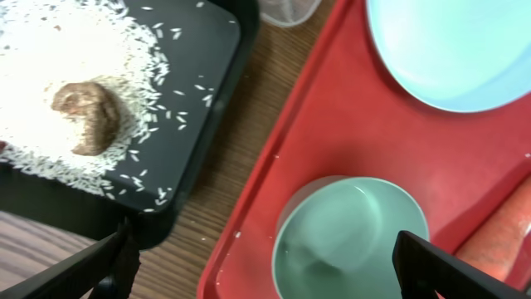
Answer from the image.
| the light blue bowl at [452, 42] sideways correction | 156 millimetres right |
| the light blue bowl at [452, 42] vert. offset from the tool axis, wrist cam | 55 millimetres up |
